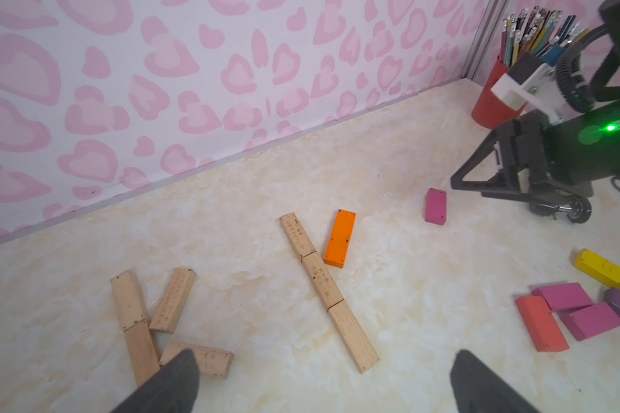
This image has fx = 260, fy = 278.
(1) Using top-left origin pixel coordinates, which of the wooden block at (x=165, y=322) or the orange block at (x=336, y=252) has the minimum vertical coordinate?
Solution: the orange block
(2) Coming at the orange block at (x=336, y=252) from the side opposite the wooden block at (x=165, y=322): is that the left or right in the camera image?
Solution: right
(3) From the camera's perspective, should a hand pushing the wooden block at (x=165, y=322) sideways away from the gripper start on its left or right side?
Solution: right
